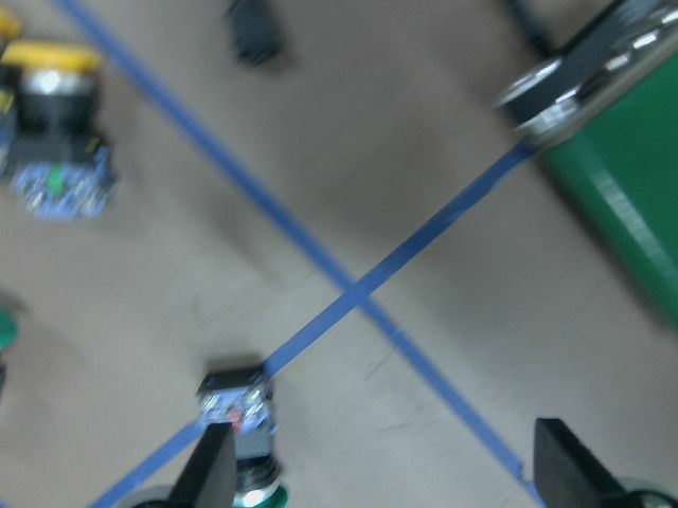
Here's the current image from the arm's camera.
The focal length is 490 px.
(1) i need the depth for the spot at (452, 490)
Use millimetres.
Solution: The camera is 298 millimetres from the spot at (452, 490).
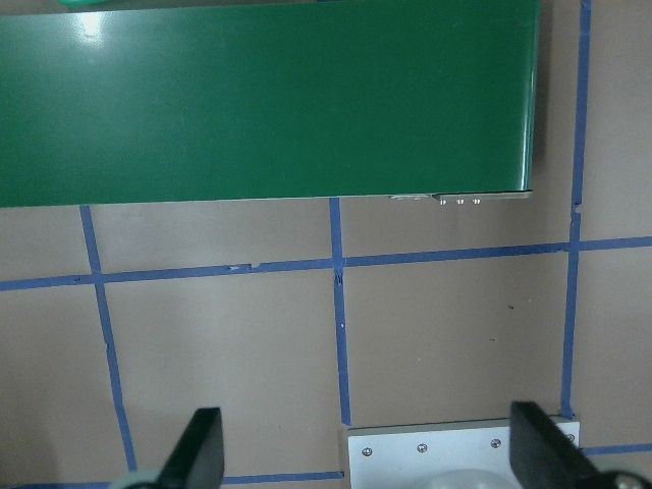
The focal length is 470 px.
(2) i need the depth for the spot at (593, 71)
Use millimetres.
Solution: The camera is 435 millimetres from the spot at (593, 71).
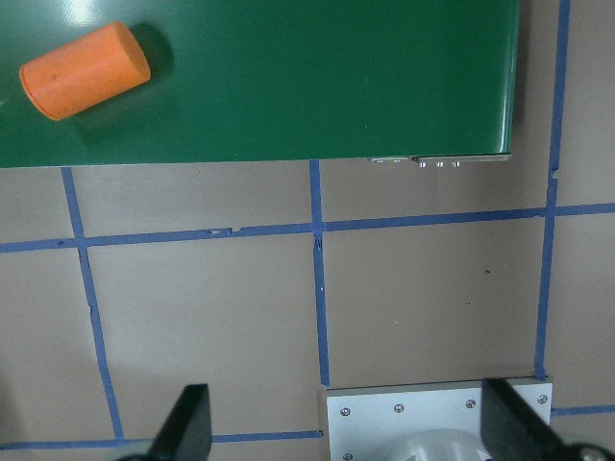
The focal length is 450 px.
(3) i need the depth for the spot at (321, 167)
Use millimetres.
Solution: The camera is 443 millimetres from the spot at (321, 167).
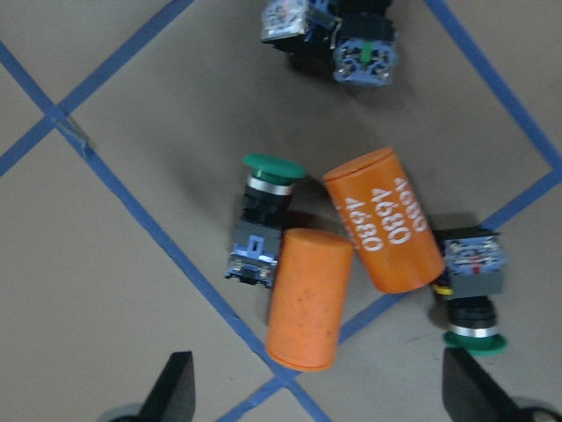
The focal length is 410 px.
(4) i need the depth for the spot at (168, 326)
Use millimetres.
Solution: The camera is 272 millimetres from the spot at (168, 326).
